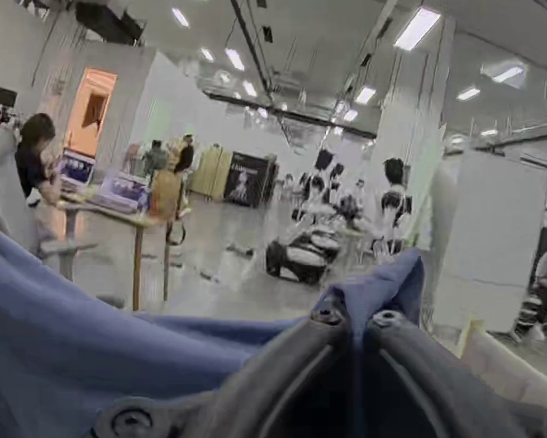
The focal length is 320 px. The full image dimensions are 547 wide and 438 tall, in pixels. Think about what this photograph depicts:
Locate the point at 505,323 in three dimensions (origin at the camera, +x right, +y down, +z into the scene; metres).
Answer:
(2.208, 1.176, 2.520)

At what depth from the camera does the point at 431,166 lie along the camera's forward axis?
3.197 meters

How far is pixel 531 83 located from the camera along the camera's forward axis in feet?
16.727

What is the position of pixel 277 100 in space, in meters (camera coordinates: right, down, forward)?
(0.019, -3.069, 7.992)

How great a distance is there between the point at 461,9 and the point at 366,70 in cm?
271.6

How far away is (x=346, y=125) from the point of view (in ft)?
24.190

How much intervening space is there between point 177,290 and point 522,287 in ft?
10.599

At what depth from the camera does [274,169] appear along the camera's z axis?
761.9 cm

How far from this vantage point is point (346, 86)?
760.3cm

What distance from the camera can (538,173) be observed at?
2.277 metres

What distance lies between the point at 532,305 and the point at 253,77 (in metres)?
7.743

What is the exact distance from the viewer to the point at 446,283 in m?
2.645

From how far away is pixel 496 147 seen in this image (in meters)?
6.163

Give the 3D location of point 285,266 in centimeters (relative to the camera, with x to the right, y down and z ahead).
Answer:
(12.6, 53.8, 363.0)

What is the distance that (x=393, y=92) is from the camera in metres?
5.305

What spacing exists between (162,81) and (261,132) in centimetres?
268.3

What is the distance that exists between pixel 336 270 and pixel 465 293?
1604mm

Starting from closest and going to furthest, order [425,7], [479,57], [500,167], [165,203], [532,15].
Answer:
[165,203]
[500,167]
[425,7]
[532,15]
[479,57]

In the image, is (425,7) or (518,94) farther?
(518,94)

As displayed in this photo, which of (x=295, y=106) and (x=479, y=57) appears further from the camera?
(x=295, y=106)

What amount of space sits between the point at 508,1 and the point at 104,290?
20.767ft

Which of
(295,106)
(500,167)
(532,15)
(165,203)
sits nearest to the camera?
(165,203)

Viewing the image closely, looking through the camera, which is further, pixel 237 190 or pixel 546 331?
pixel 237 190
